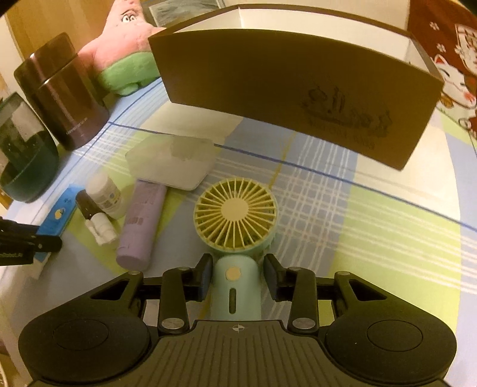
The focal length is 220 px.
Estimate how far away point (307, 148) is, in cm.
22.7
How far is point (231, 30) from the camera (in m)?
0.17
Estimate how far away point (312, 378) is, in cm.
3.6
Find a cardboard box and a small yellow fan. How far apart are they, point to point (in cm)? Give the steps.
Cardboard box: at (353, 82), depth ~ 15.3 cm
Small yellow fan: at (235, 214), depth ~ 14.0 cm
Gap across the image ~ 15.2 cm
Depth gap = 15.3 - 14.0 = 1.3 cm
Distance = sqrt(gap across the image**2 + depth gap**2) = sqrt(15.2**2 + 1.3**2) = 15.3 cm
